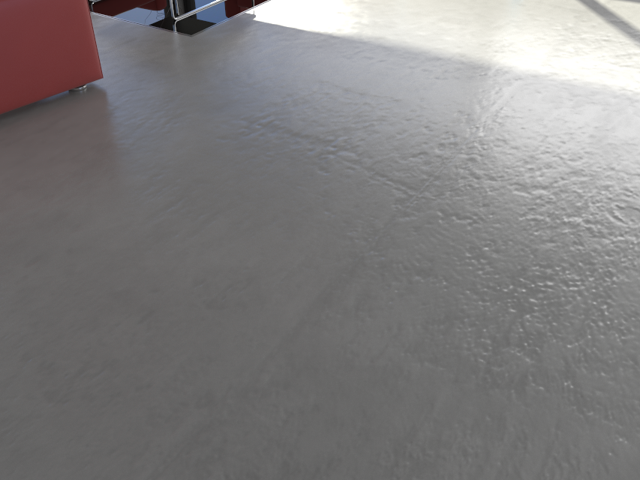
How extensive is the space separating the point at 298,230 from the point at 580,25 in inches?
128

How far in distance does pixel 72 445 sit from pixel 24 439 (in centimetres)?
15

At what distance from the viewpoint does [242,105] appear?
3.86 meters

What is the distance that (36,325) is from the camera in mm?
2401

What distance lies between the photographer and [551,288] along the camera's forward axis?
2.56 metres

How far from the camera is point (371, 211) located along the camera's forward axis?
9.76ft

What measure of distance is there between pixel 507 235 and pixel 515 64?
1925 millimetres

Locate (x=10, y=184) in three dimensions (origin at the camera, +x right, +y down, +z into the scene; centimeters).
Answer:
(-149, -27, 317)

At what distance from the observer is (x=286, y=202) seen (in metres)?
3.04

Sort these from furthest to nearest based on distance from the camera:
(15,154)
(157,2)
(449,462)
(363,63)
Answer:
(157,2) → (363,63) → (15,154) → (449,462)

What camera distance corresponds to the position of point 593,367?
224 cm

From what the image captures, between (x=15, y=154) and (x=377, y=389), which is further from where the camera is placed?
(x=15, y=154)

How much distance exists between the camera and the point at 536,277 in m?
2.61

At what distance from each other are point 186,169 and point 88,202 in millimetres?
501

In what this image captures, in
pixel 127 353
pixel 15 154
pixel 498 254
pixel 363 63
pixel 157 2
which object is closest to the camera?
pixel 127 353

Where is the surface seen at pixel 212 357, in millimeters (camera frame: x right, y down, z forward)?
(-367, 401, 2274)

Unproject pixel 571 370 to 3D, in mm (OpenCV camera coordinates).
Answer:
(831, 433, 2227)

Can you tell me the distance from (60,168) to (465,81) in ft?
7.95

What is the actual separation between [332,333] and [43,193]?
1634mm

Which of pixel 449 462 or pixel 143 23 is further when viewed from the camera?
pixel 143 23

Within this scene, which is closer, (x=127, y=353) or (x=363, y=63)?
(x=127, y=353)

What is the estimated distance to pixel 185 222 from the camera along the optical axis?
2.91 meters

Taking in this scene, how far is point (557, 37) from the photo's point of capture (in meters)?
4.70
